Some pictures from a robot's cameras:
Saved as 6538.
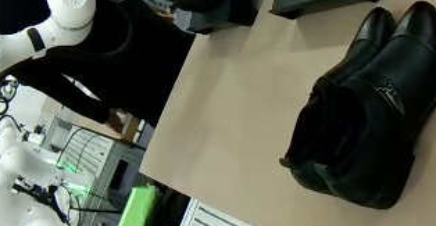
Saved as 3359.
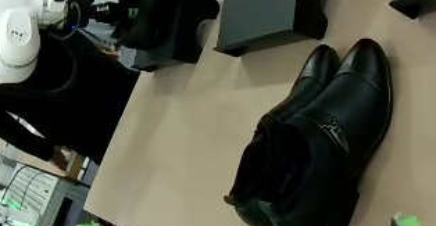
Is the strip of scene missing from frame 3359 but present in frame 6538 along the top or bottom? bottom
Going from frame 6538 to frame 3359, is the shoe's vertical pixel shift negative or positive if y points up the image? negative
